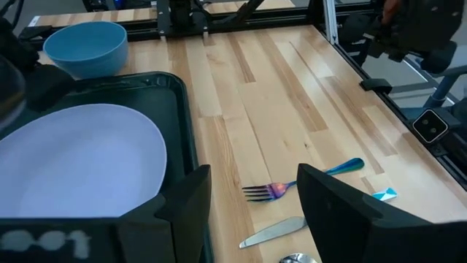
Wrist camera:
Q: Is the tray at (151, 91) positioned to the left or right of the gripper in this frame?
1) right 2) left
A: 2)
Q: Is the target, the plate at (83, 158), left or right of where the fingers are?
1) left 2) right
A: 1)
Q: Tool tip moves 64 centimetres along its heading. Still short of the tray afterwards?
1) Yes 2) No
A: 2)
